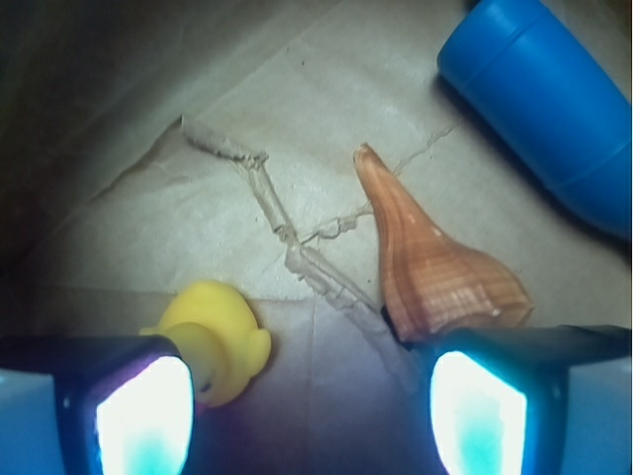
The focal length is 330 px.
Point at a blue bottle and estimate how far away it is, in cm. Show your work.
Pixel: (548, 104)
Edges: (518, 156), (607, 74)
Apparent size = √((607 − 518)² + (156 − 74)²) = 121 px
Actual size ≈ 3.3 cm
Distance from the camera = focal length × actual size / apparent size = 330 × 3.3 / 121 = 9.0 cm
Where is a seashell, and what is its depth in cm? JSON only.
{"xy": [435, 262], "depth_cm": 8.1}
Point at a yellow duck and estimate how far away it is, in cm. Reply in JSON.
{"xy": [216, 335], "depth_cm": 8.6}
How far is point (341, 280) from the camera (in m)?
0.096
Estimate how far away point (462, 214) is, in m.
0.104
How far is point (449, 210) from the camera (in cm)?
10.5
